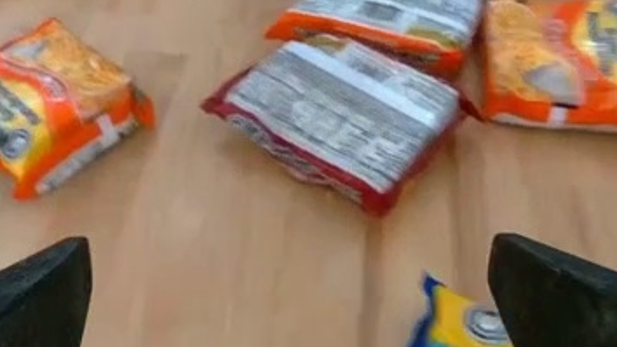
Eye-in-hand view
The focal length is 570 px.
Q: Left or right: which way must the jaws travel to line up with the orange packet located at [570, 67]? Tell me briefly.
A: right
